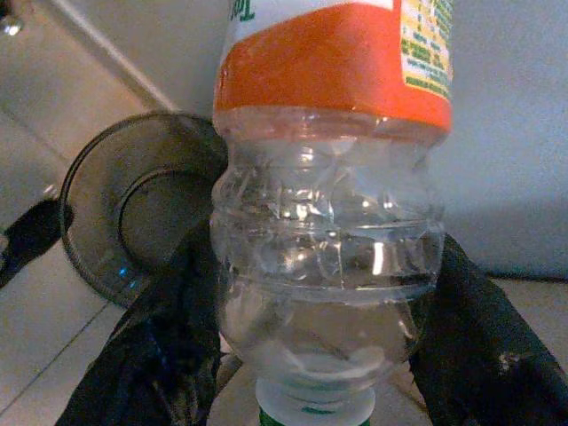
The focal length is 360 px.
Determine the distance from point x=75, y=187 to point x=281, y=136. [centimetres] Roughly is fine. 52 cm or so.
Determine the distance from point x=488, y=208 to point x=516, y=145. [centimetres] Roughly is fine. 7 cm or so.
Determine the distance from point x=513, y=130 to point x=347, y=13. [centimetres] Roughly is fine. 19 cm or so.
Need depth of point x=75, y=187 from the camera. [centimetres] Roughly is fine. Depth: 50 cm.
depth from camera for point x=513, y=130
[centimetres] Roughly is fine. It's 20 cm away.
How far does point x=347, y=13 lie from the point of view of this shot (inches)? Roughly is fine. I'd estimate 2 in.
